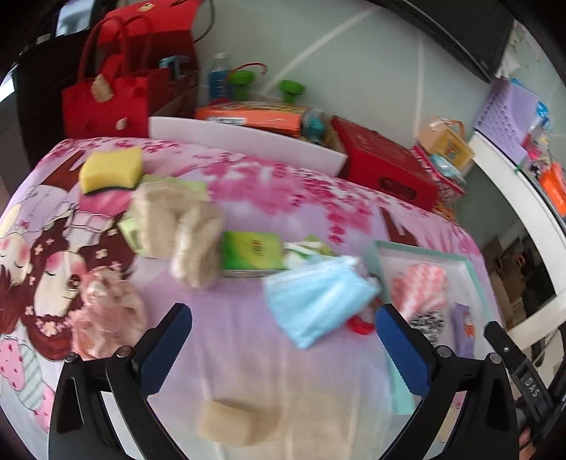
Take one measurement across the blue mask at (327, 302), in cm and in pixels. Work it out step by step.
Actual size ≈ 6.6 cm
Edge pixels: (302, 263), (342, 324)
Size in the image = √((342 − 302)² + (324 − 263)²) = 73 px
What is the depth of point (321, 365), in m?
0.183
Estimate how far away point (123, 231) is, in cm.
17.5
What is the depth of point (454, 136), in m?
0.501
